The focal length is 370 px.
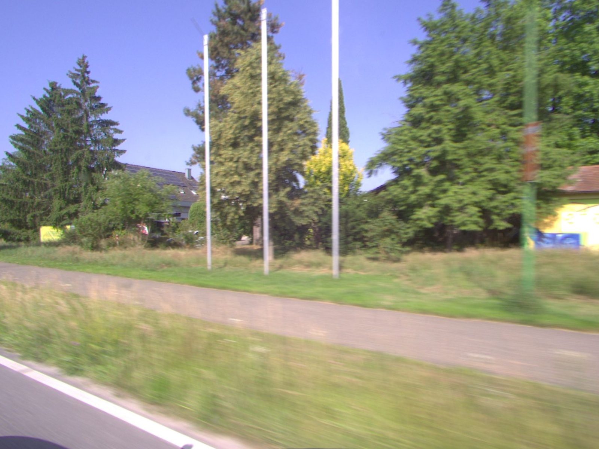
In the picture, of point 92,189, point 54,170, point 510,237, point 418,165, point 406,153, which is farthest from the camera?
point 54,170

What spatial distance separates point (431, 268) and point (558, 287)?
346 cm

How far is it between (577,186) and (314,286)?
12645 mm

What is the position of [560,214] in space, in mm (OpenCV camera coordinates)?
(10825, -414, 14886)

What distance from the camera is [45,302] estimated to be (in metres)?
5.25

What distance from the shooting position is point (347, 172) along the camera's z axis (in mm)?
19824

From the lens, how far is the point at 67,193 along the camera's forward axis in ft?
116

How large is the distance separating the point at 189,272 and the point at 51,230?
27.6 m

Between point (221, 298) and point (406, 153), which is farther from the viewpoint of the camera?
point (406, 153)

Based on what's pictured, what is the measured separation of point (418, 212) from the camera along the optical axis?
13324 mm

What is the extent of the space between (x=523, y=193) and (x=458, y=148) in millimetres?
3230

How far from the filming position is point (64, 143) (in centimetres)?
3452

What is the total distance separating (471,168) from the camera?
46.6 ft

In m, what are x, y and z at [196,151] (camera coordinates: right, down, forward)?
(-6.56, -4.50, 23.90)

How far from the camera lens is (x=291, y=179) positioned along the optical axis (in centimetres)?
1547

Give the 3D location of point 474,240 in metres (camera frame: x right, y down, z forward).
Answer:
(10.41, 0.90, 21.50)

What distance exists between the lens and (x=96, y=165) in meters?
36.0

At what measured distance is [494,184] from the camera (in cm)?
1362

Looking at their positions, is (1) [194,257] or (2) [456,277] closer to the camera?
(2) [456,277]

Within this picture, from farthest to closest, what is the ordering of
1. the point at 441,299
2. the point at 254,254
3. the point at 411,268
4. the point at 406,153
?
the point at 254,254, the point at 406,153, the point at 411,268, the point at 441,299

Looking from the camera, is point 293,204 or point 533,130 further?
point 293,204

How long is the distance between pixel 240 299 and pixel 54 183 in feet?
121

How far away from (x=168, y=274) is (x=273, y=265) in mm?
3753
